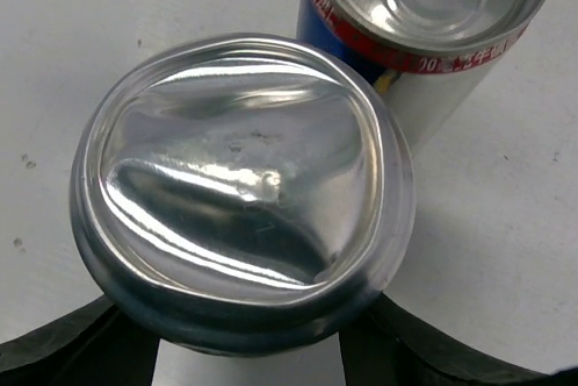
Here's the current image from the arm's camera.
Prompt: What's the grasp width for the silver can at (240, 195)?
[A] 124 millimeters [B] 65 millimeters
Response: [B] 65 millimeters

Prompt: distance camera the blue-red can at (426, 15)
[A] 185 millimeters [B] 47 millimeters [C] 94 millimeters
Response: [C] 94 millimeters

Prompt: Estimate how far from the lens the silver can at (240, 195) is.
[A] 81 millimeters [B] 44 millimeters [C] 149 millimeters
Response: [A] 81 millimeters

